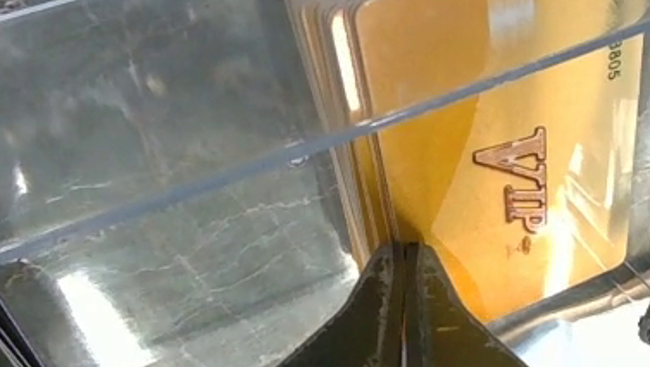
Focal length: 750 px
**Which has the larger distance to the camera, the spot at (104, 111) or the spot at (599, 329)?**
The spot at (599, 329).

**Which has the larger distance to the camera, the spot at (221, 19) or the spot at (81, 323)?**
The spot at (81, 323).

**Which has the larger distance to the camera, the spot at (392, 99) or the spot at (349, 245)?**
The spot at (349, 245).

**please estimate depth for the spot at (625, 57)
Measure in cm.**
13.4 cm.

